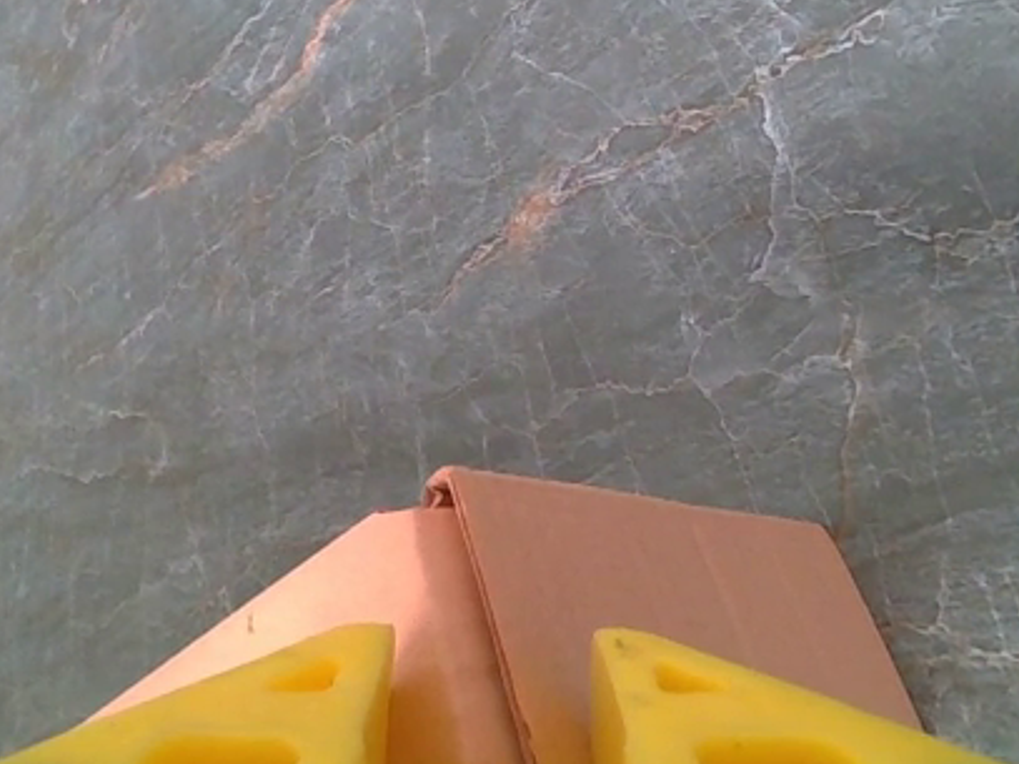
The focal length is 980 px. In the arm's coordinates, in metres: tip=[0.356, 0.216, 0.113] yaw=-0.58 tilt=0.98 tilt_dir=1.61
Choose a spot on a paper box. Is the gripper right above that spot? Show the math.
Paper box: pixel (499, 577)
Where the gripper would land: (504, 675)
Gap right in the picture ~ -0.002 m
Gap up in the picture ~ 0.009 m
Picture right, in the arm's axes = (cos(yaw), sin(yaw)) = (cos(-0.58), sin(-0.58)) = (0.836, -0.548)
Picture up, in the arm's axes = (-sin(yaw), cos(yaw)) = (0.548, 0.836)
Move = gap right * picture right + gap up * picture up = -0.002 * (0.836, -0.548) + 0.009 * (0.548, 0.836) = (0.003, 0.009) m
Goal = tip + move = (0.356, 0.216) + (0.003, 0.009) = (0.359, 0.225) m
Length of the move = sqrt(0.003**2 + 0.009**2) = 0.009 m
Lined up (within 0.02 m)? 0.009 < 0.02, so yes
